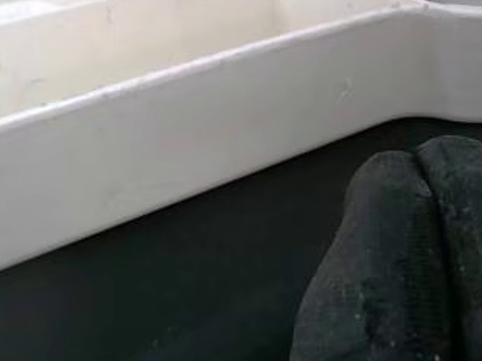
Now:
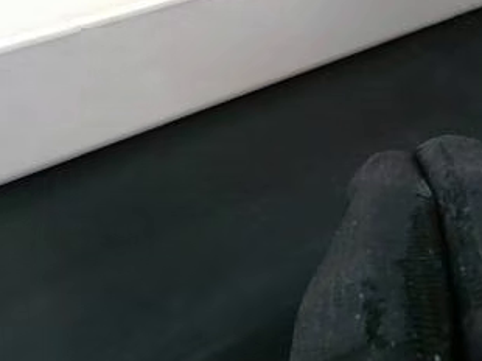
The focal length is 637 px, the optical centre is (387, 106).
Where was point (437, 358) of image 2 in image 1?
on the gripper
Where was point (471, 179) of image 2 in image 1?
on the gripper
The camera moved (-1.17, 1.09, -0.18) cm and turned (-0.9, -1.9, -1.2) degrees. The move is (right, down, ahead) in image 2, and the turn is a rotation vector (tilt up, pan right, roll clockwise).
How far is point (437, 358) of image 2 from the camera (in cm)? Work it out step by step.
Same point in image 1: it moves with the camera, so can't triangulate
Estimated depth ~ 6.2 cm
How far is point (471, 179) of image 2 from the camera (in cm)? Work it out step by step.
Same point in image 1: it moves with the camera, so can't triangulate
Estimated depth ~ 7.7 cm
